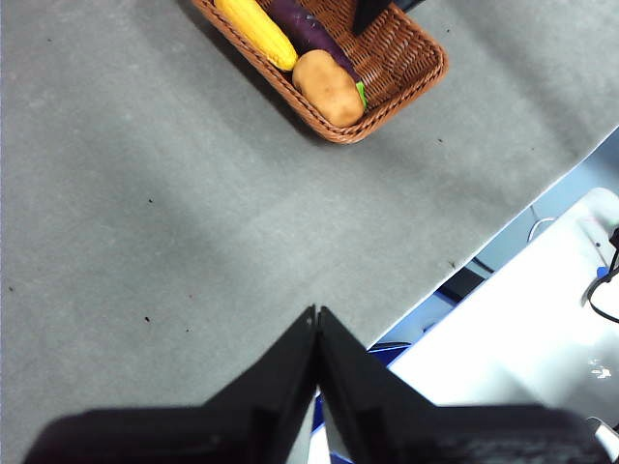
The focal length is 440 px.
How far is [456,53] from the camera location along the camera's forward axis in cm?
60.4

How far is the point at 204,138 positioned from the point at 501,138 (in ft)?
1.205

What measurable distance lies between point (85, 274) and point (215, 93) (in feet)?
0.809

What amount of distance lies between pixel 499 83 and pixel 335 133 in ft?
0.943

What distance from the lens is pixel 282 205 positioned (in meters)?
0.476

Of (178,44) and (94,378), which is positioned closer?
(94,378)

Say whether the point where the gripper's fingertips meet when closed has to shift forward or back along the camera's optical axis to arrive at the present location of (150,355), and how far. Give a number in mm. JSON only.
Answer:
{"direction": "forward", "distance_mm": 265}

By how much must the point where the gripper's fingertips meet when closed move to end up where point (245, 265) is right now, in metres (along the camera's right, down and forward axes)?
(-0.072, 0.006, 0.311)

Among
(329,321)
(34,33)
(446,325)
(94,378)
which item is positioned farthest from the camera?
(34,33)

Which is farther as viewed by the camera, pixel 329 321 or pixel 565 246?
pixel 565 246

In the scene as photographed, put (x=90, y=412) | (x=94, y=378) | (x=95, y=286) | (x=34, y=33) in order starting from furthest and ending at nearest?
1. (x=34, y=33)
2. (x=95, y=286)
3. (x=94, y=378)
4. (x=90, y=412)

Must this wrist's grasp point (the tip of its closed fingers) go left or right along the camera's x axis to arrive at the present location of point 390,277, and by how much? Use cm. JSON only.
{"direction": "right", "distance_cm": 7.8}

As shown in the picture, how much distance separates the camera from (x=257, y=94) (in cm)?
52.4

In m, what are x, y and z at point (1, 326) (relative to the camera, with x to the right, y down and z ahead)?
(-0.278, 0.083, 0.387)

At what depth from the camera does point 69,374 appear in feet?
1.252

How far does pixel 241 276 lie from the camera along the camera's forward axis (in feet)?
1.438

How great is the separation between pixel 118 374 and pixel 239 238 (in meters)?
0.165

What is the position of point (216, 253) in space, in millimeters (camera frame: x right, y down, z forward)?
(-102, 21, 443)

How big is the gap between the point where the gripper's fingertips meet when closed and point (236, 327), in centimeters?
30.3

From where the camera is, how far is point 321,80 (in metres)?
0.474

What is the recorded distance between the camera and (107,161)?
18.21 inches

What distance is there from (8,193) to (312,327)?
445 millimetres

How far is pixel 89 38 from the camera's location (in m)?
0.518

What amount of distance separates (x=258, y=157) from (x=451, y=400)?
12.74 inches

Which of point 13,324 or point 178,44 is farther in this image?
point 178,44

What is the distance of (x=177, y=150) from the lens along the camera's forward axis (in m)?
0.480

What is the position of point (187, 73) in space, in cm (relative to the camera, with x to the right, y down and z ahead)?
(-15.3, -18.7, 52.0)
